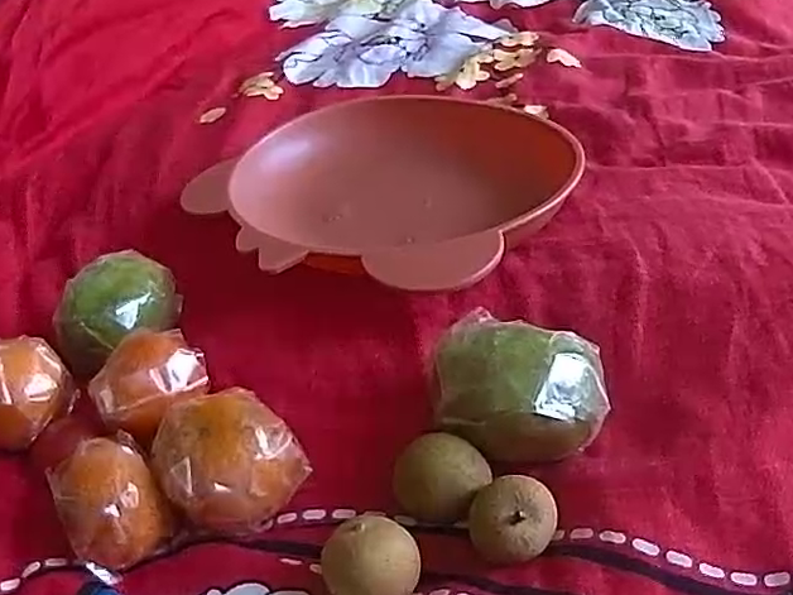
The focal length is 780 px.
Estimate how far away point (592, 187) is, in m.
0.319
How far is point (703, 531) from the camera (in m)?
0.194
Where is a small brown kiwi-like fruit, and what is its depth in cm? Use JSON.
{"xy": [370, 564], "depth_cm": 19.1}
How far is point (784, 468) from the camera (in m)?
0.203
